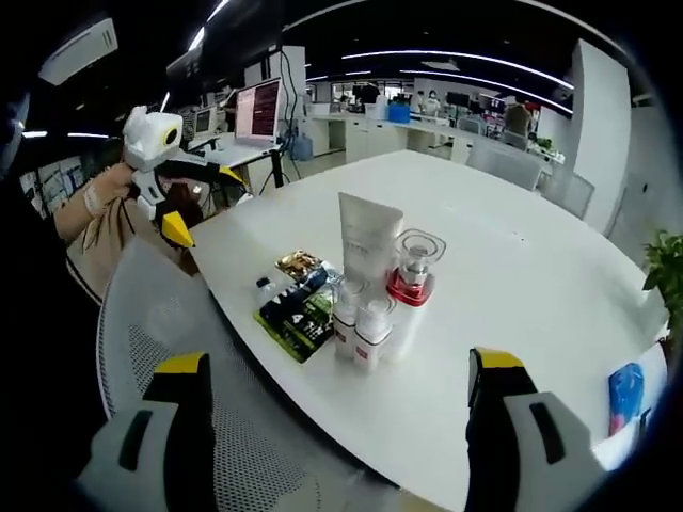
Which one is less deep in the scene, the spot at (498, 318) or the spot at (216, 129)? Reply in plain English. Between the spot at (498, 318) and the spot at (216, 129), the one that comes first in depth is the spot at (498, 318).
The spot at (282, 430) — depth (m)? Round it. Reply in plain English. The z-distance from the camera to the spot at (282, 430) is 0.19 meters.
For this image, is the camera closer to the spot at (284, 289) or not, when compared with the spot at (362, 73)? Write 1 for yes and 0 for no. 1
How far off is the spot at (483, 177) from whoever took this picture (m)? Round it. Reply in plain English. Measured from the camera, the spot at (483, 177) is 0.82 meters away.
